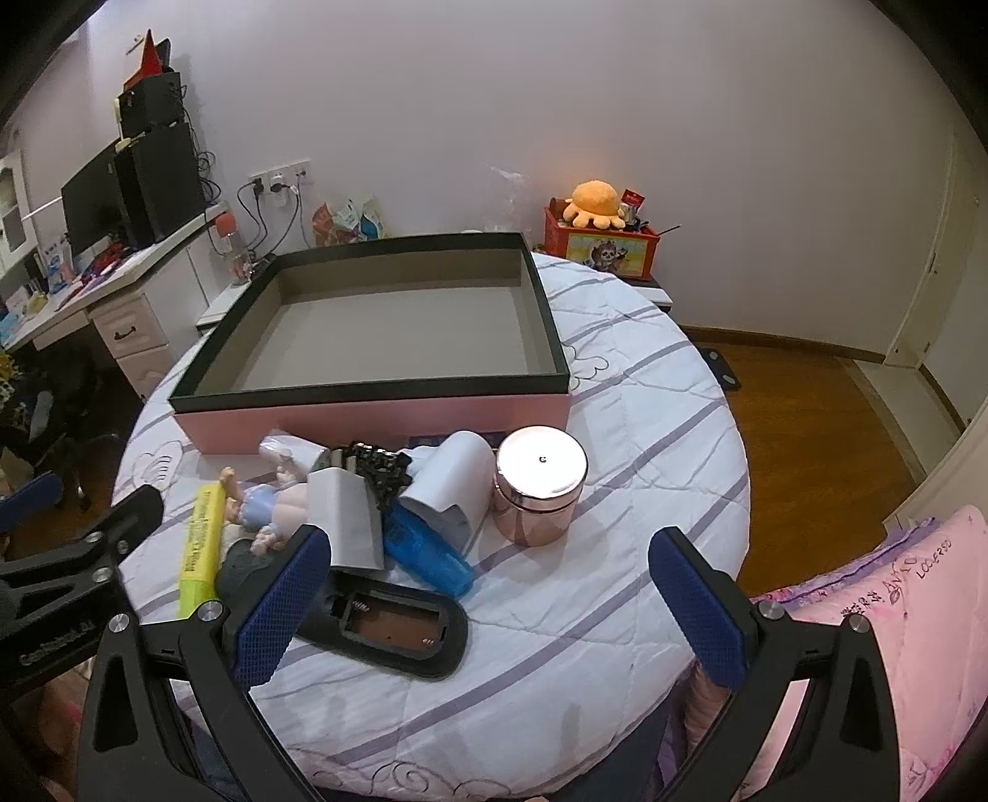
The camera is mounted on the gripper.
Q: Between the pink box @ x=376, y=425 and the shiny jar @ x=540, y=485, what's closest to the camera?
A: Looks like the shiny jar.
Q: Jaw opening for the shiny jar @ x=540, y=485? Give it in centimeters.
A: Probably around 4.1 centimeters.
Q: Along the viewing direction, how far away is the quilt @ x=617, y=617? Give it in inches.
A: Close to 6.7 inches.
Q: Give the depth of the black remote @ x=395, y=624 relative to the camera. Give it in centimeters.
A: It's 16.7 centimeters away.
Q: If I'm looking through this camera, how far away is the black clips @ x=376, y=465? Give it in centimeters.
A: 19.2 centimeters or so.
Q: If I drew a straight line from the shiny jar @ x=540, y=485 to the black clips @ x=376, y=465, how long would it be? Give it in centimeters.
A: I get 8.4 centimeters.
